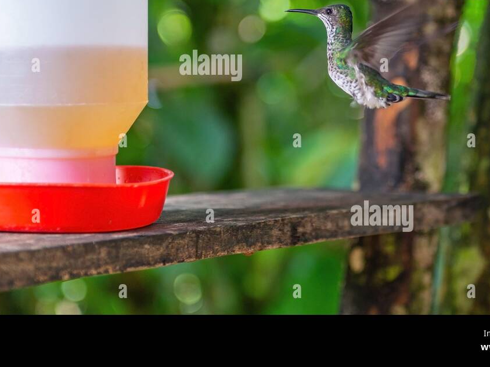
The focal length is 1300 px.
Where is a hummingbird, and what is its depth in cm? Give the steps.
Location: (367, 55)
Endpoints: (323, 8), (441, 98)
Size in the image = √((441 − 323)² + (98 − 8)²) = 148 px
Physical size ≈ 10.0 cm
Depth = focal length × physical size / size in the image = 1300 × 10.0 / 148 = 87.8 cm
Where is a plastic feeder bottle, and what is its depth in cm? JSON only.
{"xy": [50, 65], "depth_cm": 75.1}
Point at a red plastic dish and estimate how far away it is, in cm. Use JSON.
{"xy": [53, 201], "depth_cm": 73.6}
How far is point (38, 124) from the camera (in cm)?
75.8
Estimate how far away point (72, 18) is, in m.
0.756
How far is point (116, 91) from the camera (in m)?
0.769
